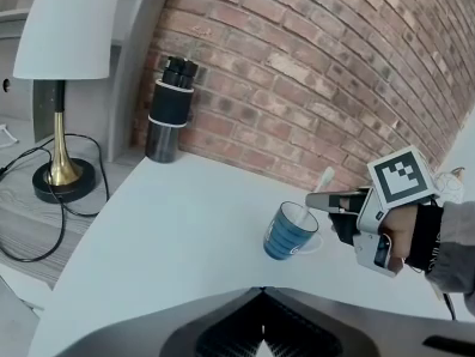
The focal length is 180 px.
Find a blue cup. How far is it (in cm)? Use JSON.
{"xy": [290, 231], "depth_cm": 27.6}
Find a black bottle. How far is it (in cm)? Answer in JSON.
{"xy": [168, 109], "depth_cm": 33.7}
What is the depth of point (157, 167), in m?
0.395
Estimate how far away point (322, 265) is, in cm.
37.6
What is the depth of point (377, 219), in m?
0.197
